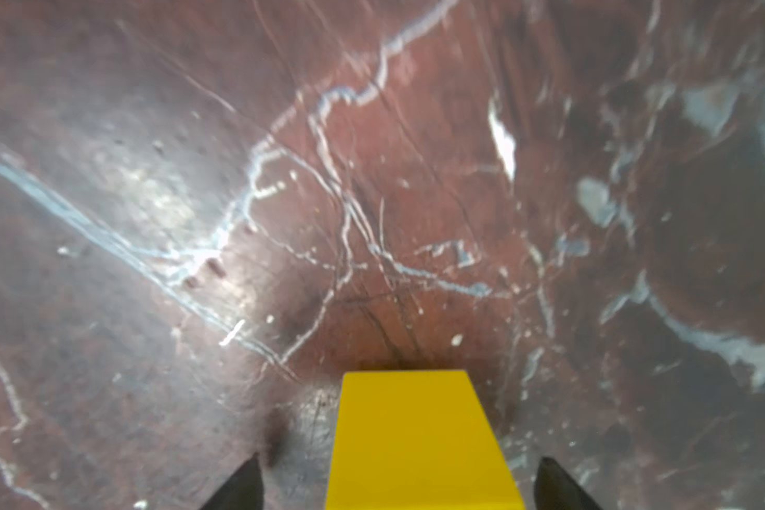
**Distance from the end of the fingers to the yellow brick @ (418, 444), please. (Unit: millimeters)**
34

